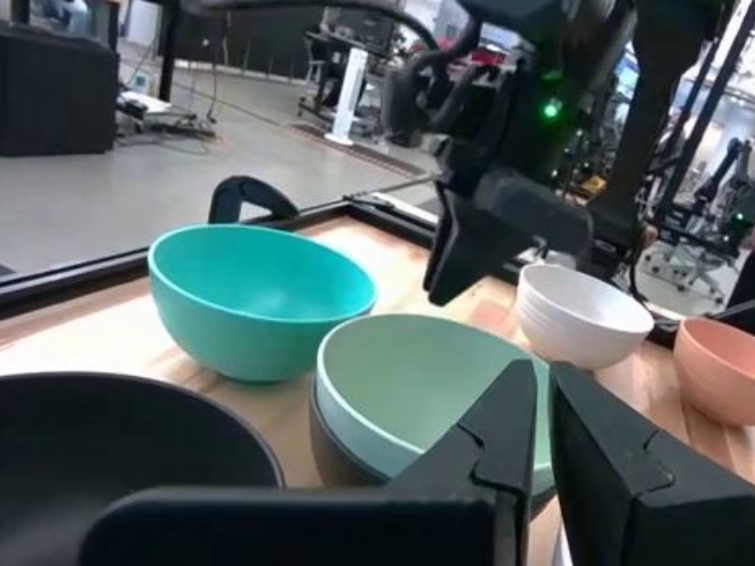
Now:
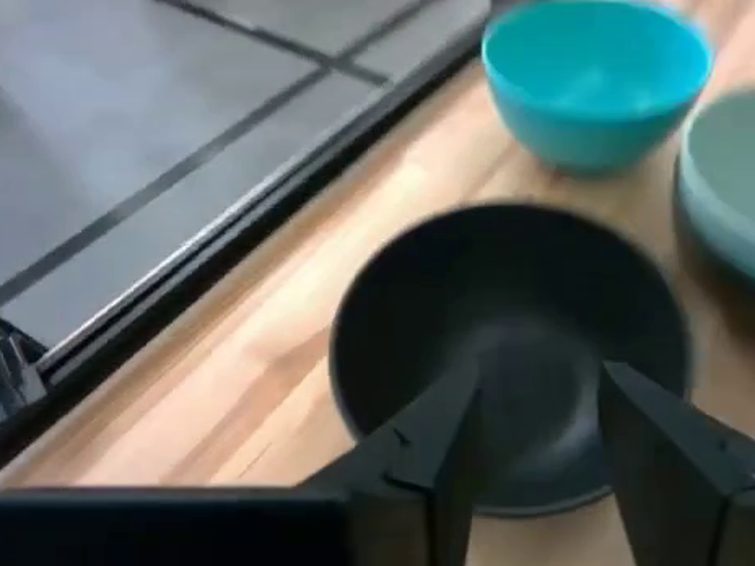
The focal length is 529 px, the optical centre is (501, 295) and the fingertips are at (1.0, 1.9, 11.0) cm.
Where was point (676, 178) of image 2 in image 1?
[314, 383]
